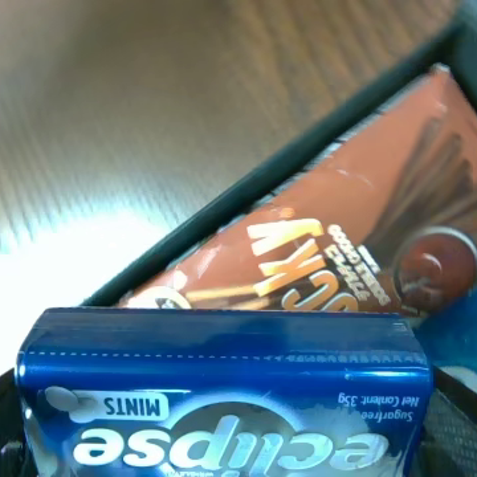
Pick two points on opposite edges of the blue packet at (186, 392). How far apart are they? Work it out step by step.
True size ≈ 7.1 cm
Edges: (20, 392), (431, 392)
Apparent size = 431 − 20 = 411 px
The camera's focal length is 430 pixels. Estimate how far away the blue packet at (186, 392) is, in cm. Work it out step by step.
Distance = focal length × true size ÷ apparent size = 430 × 7.1 ÷ 411 = 7.4 cm
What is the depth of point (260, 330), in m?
0.08
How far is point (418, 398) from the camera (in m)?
0.07
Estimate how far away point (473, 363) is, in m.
0.12
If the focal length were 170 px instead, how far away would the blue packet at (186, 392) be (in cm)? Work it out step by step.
Distance = focal length × true size ÷ apparent size = 170 × 7.1 ÷ 411 = 2.9 cm
